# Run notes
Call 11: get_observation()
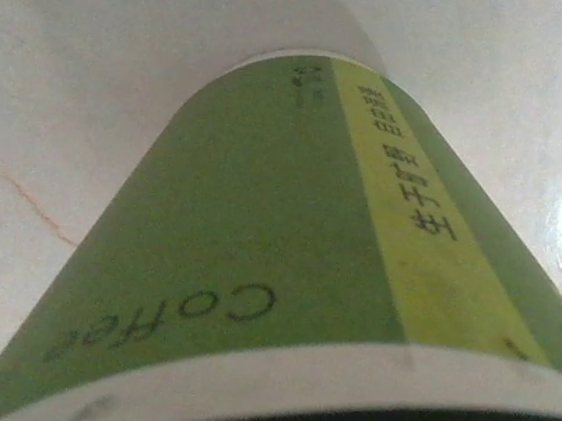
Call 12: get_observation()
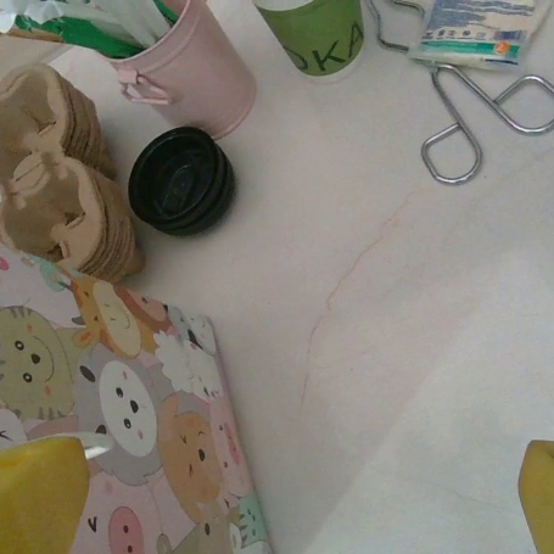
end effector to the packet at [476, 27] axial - 357 mm
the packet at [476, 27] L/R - Right
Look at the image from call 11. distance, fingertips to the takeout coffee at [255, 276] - 50 mm
